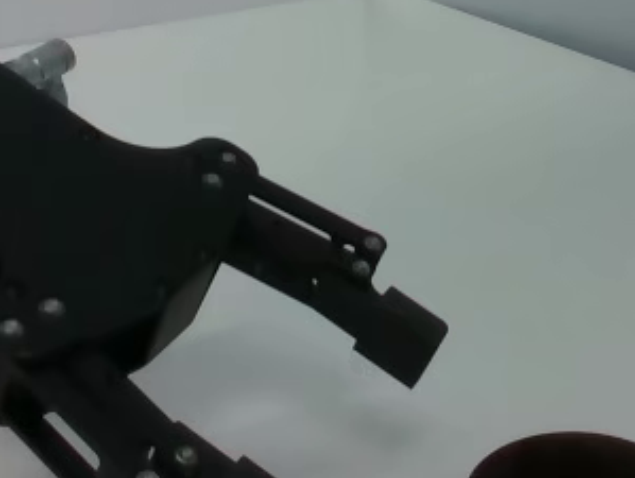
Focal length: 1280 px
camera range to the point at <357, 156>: 57 centimetres
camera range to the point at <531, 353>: 40 centimetres
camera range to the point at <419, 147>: 58 centimetres
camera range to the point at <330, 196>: 53 centimetres
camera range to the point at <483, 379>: 39 centimetres
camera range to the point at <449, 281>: 45 centimetres
